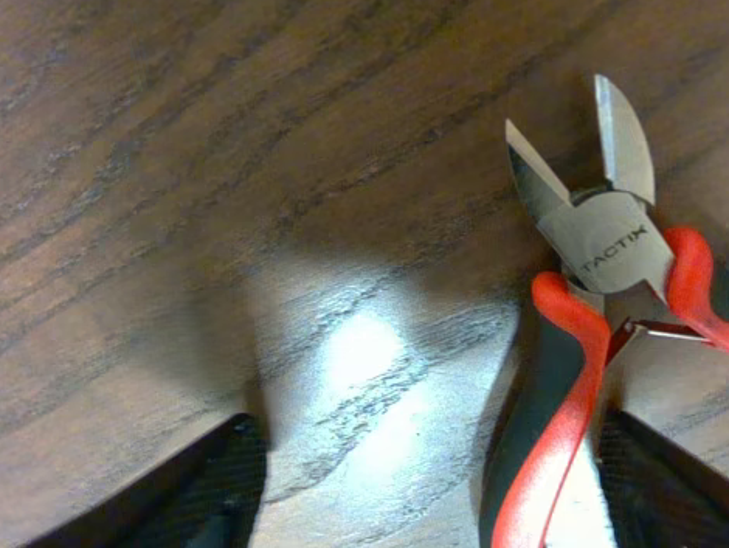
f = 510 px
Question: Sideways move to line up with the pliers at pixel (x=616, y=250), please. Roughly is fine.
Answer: 1 inch right.

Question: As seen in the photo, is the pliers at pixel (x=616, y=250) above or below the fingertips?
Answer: The pliers at pixel (x=616, y=250) appears above the fingertips in the photo.

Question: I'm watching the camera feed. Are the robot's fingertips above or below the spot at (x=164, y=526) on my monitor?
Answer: The robot's fingertips appear above the spot at (x=164, y=526) in the photo.

